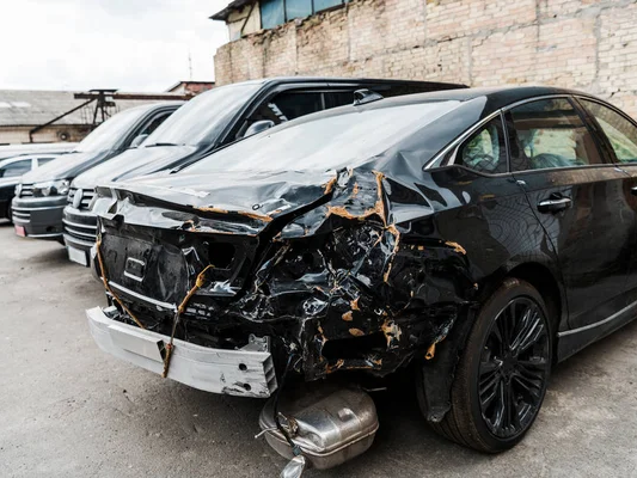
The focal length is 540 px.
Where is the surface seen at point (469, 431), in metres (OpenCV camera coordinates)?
(0.64, 0.82, 2.33)

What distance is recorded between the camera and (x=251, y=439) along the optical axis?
8.80 ft

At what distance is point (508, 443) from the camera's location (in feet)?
8.11

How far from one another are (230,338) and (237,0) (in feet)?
49.0

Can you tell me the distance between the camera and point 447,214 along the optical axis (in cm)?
217

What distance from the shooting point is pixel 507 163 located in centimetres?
261

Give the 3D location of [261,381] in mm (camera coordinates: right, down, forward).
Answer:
(-213, 529, 2014)

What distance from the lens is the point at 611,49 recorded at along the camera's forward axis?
7359mm

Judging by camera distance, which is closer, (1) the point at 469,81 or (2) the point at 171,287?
(2) the point at 171,287

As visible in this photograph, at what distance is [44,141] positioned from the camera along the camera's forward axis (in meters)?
28.1

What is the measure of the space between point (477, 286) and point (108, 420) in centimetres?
208

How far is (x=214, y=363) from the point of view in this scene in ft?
6.80

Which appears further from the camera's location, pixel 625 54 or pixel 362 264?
pixel 625 54

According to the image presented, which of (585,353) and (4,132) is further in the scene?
(4,132)

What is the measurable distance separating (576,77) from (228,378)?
7543 millimetres

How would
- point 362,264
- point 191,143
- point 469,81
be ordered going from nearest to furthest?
1. point 362,264
2. point 191,143
3. point 469,81

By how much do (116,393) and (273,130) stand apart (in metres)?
1.89

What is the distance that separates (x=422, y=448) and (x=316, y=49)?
1097 centimetres

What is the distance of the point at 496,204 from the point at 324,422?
1175mm

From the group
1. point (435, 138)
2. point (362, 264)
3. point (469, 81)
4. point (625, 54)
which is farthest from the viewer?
point (469, 81)

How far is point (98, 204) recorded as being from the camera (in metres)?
2.85

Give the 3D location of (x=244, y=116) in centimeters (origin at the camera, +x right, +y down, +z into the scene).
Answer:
(-73, -120, 533)

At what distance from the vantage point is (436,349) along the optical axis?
2225 mm
